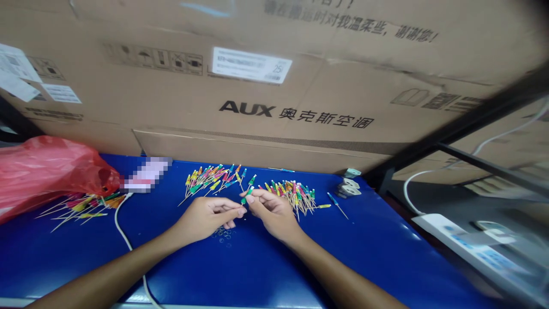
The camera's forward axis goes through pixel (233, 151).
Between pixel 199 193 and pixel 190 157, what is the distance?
0.171 m

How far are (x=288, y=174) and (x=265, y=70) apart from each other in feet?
1.361

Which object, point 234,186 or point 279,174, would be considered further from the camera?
point 279,174

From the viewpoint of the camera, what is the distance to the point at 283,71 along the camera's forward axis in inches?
10.51

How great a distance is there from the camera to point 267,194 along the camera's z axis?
0.893 ft

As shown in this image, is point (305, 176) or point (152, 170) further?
point (305, 176)

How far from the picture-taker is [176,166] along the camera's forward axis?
471 millimetres

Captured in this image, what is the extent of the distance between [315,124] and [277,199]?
10.66 inches

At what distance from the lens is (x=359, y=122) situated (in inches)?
14.02

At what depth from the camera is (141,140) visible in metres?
0.425

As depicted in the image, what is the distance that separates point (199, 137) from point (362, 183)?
62.8 centimetres

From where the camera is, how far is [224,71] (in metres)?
0.268

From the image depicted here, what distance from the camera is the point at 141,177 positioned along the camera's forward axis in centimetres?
40.4

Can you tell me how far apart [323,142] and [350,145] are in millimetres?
91

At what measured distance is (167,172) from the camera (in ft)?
1.484

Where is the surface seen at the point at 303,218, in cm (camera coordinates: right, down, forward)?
(17.8, 22.5, 34.7)

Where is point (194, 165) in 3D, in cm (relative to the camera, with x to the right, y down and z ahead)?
(-13.5, 6.4, 47.9)

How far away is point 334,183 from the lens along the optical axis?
48.8 centimetres

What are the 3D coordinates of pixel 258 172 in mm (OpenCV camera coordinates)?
(90, 98, 480)

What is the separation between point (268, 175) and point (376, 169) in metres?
0.406
